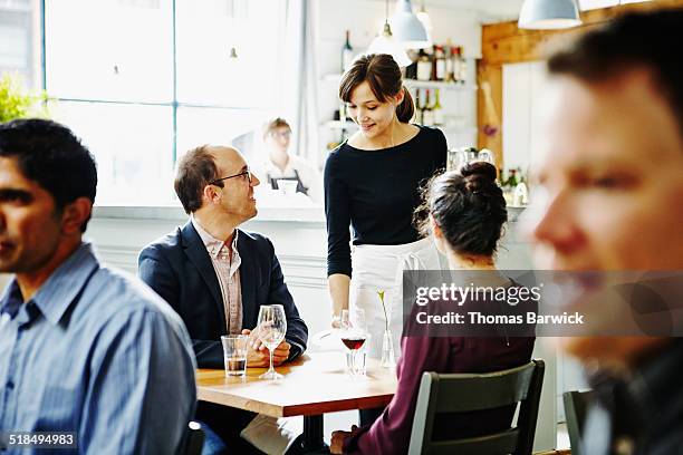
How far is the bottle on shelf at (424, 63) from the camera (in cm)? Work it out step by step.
Edges: (424, 50), (424, 81)
True span ≈ 28.2 cm
Apparent span = 81 − 50 = 31 px
Focal length ≈ 950 px
Distance = focal length × true span / apparent span = 950 × 28.2 / 31 = 864.2 cm
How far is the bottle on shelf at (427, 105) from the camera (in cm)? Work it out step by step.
Edges: (429, 88), (426, 125)
True span ≈ 33.9 cm
Apparent span = √((429 − 426)² + (125 − 88)²) = 37 px
Distance = focal length × true span / apparent span = 950 × 33.9 / 37 = 870.4 cm
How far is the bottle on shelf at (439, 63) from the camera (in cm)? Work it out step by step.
Edges: (440, 45), (439, 80)
True span ≈ 33.2 cm
Apparent span = √((440 − 439)² + (80 − 45)²) = 35 px
Distance = focal length × true span / apparent span = 950 × 33.2 / 35 = 901.1 cm
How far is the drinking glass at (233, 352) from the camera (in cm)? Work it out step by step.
Edges: (235, 334), (235, 376)
True span ≈ 11.0 cm
Apparent span = 376 − 334 = 42 px
Distance = focal length × true span / apparent span = 950 × 11.0 / 42 = 248.8 cm
